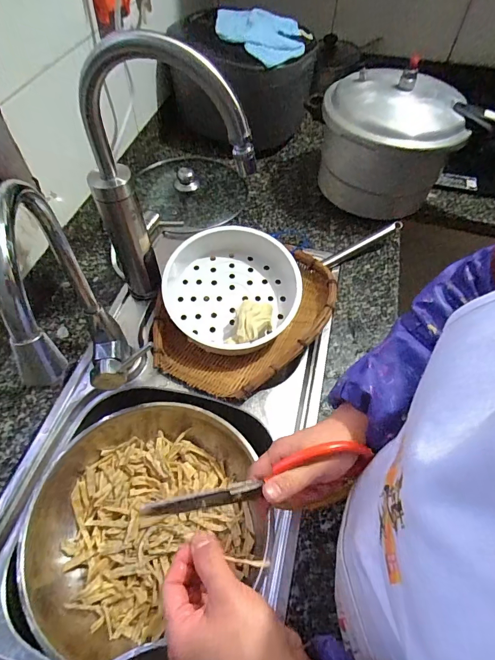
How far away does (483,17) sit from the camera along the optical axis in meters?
0.989

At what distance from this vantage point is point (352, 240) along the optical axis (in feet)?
2.469

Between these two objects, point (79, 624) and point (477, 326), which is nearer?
point (477, 326)

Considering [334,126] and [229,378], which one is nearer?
[229,378]

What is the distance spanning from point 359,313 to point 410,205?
0.938 feet

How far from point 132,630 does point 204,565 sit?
0.280m

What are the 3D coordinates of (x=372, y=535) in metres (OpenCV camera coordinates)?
(0.093, 0.153, 0.273)

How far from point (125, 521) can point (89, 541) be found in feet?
0.200

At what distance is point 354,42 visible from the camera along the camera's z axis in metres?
1.061

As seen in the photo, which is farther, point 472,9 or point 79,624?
point 472,9

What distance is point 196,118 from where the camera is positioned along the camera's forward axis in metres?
0.952

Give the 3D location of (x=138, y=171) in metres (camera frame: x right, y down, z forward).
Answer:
(-0.258, -0.373, 0.888)

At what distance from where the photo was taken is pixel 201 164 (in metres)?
0.912

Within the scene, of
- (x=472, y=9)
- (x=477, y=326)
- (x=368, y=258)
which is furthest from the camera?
(x=472, y=9)

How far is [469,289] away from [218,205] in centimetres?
59.2

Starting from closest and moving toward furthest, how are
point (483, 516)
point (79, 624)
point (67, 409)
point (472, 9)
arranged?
point (483, 516) → point (79, 624) → point (67, 409) → point (472, 9)

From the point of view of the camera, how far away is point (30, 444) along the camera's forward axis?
50.9 centimetres

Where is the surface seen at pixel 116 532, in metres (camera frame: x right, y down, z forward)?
(-0.175, 0.271, 0.493)

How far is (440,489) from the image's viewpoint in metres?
0.164

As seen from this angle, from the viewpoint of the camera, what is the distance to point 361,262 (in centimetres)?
71.8

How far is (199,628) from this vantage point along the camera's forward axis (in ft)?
0.818

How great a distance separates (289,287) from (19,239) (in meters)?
0.441

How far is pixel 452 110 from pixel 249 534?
758 mm
